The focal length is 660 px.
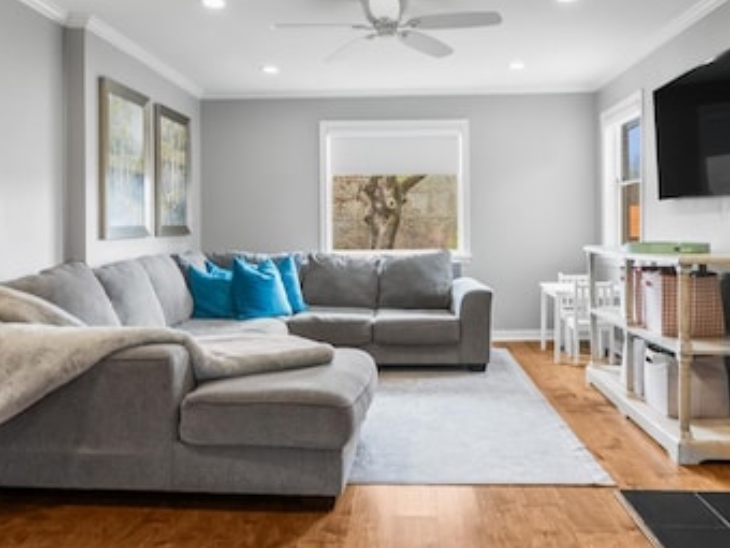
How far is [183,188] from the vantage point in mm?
5906

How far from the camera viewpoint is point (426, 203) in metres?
6.33

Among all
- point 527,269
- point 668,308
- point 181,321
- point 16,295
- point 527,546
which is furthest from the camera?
point 527,269

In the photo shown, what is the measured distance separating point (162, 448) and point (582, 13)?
3.39m

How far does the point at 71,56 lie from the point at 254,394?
270 centimetres

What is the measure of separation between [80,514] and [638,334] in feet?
9.38

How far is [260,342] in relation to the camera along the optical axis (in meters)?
3.27

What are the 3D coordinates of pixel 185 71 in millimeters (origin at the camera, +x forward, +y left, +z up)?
(5431, 1492, 1685)

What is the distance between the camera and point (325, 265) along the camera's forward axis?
571 centimetres

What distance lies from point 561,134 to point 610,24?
6.55 ft

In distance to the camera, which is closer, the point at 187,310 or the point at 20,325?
the point at 20,325

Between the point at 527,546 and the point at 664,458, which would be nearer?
the point at 527,546

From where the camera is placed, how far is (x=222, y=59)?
499 cm

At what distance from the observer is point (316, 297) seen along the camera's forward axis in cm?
562

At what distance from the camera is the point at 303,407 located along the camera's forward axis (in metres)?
2.57

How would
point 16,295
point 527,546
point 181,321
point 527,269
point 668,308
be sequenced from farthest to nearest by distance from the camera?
1. point 527,269
2. point 181,321
3. point 668,308
4. point 16,295
5. point 527,546

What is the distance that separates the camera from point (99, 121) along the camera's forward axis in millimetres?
4251

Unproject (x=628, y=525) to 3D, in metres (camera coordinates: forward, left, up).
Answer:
(2.49, -0.97, -0.92)

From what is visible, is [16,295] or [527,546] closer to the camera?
[527,546]

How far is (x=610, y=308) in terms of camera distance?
179 inches

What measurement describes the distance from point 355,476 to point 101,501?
41.2 inches

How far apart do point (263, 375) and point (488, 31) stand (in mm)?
2811

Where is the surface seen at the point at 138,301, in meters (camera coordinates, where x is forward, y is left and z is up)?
(3.98, 1.35, -0.16)
